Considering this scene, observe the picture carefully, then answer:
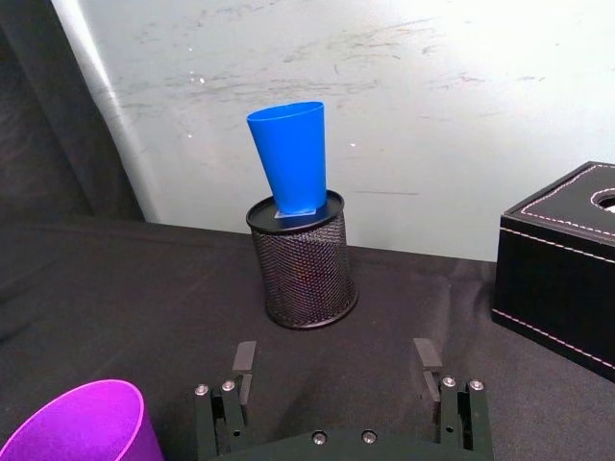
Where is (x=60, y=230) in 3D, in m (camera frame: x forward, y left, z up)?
(0.654, 0.430, 0.002)

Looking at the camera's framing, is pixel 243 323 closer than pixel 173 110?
Yes

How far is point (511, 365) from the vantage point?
0.848ft

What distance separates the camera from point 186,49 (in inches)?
29.56

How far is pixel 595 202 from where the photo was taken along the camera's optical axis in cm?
25.4

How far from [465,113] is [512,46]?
10.0 centimetres

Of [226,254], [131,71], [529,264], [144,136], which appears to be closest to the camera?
[529,264]

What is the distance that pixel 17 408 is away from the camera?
299 mm

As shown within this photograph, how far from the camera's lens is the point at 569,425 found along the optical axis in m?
0.22

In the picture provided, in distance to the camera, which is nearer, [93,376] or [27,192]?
[93,376]

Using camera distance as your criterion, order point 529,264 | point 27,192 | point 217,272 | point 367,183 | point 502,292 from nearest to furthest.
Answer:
point 529,264
point 502,292
point 217,272
point 367,183
point 27,192

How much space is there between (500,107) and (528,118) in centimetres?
4.1

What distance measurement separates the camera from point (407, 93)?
0.58 meters

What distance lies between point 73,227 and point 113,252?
0.580 feet

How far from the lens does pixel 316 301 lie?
0.31 meters

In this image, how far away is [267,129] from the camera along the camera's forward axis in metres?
0.28

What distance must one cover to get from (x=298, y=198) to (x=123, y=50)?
76.8 centimetres

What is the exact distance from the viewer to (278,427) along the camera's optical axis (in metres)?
0.25

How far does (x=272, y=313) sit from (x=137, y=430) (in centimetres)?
18.8

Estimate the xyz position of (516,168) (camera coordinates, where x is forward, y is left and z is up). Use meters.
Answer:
(0.551, -0.307, 0.092)

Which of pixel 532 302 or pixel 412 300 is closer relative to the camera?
pixel 532 302

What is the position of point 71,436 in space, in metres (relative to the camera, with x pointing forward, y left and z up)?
(0.192, 0.121, -0.106)

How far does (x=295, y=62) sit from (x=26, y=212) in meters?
0.63
